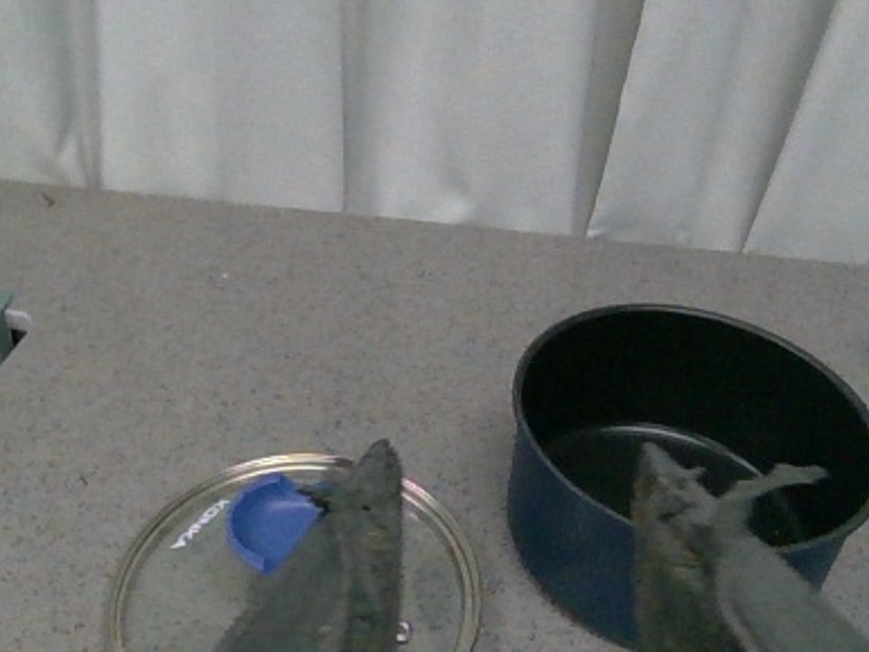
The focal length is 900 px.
Centering the tool tip on the lid seen at (208, 551) calls for a sideways translation of 11.4 cm to the left.
The along-axis distance from the fingertips to the lid seen at (208, 551) works out to 24.1 cm.
Seen from the wrist camera, the lid seen at (208, 551) sits off the gripper axis vertically, at 25.5 cm down.
